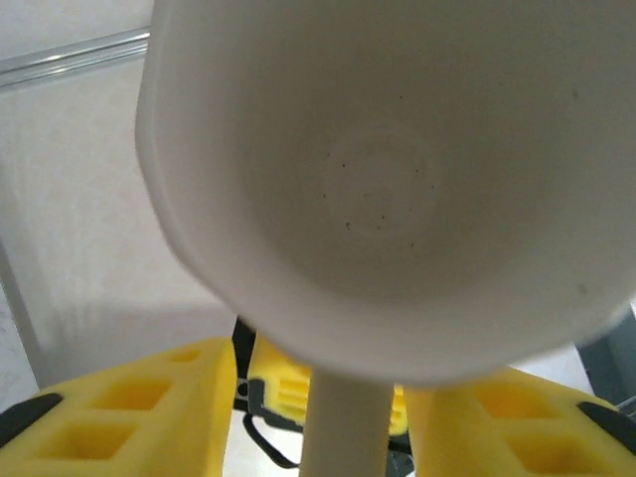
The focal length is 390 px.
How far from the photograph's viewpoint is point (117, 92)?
0.685 meters

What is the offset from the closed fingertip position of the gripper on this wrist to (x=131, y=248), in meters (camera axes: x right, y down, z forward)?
(-0.320, -0.009, 0.573)

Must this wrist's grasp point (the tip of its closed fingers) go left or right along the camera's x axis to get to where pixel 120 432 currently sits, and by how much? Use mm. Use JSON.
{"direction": "left", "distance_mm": 30}

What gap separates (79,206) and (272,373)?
2.204 feet

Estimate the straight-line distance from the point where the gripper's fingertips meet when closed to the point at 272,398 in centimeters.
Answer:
4.7

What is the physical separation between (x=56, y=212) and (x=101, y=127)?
0.539ft

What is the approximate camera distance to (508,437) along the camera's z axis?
0.185 feet

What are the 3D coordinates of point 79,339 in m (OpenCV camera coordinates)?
(-0.395, 0.171, 0.643)

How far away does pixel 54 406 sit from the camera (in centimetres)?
6.1

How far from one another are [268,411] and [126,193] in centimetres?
63.0

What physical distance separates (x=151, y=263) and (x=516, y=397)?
2.245 ft

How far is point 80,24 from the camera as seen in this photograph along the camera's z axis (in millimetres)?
613

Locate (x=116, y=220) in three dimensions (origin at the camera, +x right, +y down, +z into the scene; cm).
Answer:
(-34.5, -2.9, 66.7)

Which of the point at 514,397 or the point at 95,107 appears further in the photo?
the point at 95,107

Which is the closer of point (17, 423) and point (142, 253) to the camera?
point (17, 423)

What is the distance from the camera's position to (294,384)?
0.122 meters

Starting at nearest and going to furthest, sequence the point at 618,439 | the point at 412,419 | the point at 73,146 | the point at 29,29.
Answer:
the point at 618,439
the point at 412,419
the point at 29,29
the point at 73,146

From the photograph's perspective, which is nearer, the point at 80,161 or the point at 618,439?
the point at 618,439

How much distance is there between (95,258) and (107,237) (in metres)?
0.041

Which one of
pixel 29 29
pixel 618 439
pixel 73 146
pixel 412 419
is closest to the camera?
pixel 618 439

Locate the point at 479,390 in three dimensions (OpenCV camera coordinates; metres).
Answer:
(0.029, 0.028, 0.070)

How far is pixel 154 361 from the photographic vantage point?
0.253 ft

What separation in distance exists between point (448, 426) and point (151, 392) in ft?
0.172

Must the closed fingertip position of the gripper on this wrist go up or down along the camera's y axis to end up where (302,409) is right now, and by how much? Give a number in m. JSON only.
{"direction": "down", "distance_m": 0.031}

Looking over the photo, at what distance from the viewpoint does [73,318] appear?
0.643 metres

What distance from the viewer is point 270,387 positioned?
126 mm

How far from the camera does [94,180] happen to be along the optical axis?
26.22 inches
